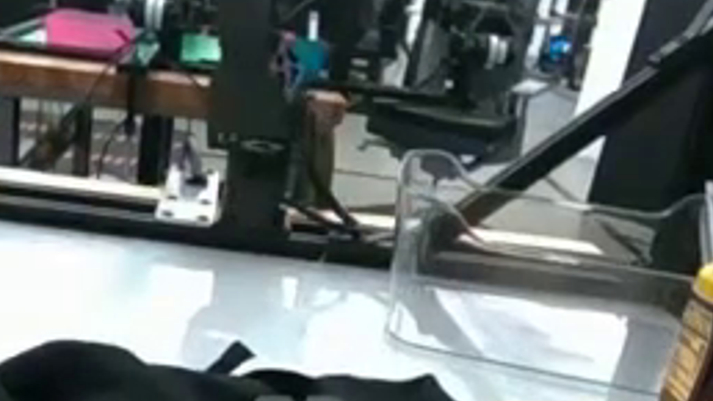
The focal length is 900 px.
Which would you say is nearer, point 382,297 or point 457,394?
point 457,394

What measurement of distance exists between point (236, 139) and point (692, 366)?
1.316 ft

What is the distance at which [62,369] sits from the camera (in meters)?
0.367

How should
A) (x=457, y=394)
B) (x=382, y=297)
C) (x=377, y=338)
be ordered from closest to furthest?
(x=457, y=394)
(x=377, y=338)
(x=382, y=297)

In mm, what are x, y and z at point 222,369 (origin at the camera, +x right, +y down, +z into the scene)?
(-77, 96, 500)

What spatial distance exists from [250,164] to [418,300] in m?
0.181

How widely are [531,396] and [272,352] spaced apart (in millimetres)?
165

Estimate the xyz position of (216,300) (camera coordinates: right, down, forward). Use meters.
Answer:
(-0.103, 0.073, 0.643)

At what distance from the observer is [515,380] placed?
0.597 metres

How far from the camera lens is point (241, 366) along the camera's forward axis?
52.5 centimetres

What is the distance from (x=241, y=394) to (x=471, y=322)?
0.322 meters

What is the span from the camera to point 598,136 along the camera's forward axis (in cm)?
76.6

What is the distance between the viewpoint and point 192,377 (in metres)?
0.403

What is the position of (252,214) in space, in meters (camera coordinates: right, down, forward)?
(-0.090, 0.013, 0.762)

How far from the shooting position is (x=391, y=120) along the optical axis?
2105mm

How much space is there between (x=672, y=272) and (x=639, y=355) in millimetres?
142

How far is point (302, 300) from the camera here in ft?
2.209

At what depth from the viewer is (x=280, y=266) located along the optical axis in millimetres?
738

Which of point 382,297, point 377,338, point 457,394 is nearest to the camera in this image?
point 457,394

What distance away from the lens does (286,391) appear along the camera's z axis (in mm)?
466
